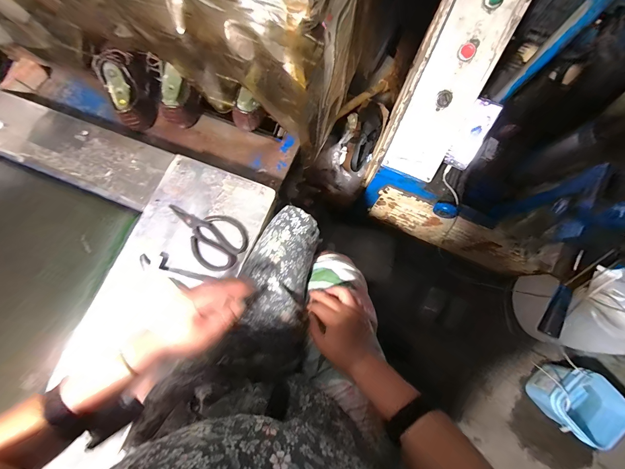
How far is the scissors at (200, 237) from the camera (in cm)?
53.3
